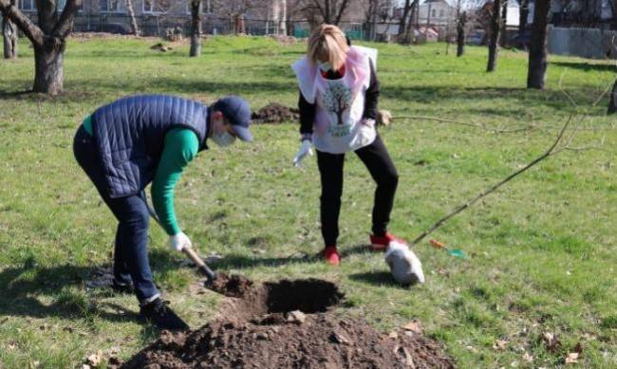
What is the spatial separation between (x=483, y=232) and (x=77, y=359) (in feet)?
12.7

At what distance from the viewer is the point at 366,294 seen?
5094 millimetres

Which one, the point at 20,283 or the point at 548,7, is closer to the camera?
the point at 20,283

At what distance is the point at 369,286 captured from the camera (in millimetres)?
5246

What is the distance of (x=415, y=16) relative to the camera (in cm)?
5922

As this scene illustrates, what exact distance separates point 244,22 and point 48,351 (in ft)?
168

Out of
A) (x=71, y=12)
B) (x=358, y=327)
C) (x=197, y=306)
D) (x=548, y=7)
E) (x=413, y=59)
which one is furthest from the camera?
(x=413, y=59)

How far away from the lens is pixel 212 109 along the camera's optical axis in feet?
14.3

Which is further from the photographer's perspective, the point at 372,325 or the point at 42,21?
the point at 42,21

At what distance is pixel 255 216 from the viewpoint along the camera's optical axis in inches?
278

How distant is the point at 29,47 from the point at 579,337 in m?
31.6

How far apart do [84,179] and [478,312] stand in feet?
16.6

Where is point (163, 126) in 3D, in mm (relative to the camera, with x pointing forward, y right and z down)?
(4324, -838, -335)

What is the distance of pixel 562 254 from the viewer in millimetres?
6160

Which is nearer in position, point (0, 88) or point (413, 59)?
point (0, 88)

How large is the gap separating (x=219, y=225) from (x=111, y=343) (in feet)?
8.23

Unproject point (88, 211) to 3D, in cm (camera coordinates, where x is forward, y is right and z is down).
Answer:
(703, -207, 25)

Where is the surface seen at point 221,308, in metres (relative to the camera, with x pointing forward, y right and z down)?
(4.86, -0.57, 0.81)

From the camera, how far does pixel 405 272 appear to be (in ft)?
17.2

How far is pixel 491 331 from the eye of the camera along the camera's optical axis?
4.68m

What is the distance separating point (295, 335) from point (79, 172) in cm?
554

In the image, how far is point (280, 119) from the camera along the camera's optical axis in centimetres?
1255

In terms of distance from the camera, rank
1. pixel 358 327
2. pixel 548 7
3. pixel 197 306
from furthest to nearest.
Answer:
pixel 548 7 → pixel 197 306 → pixel 358 327
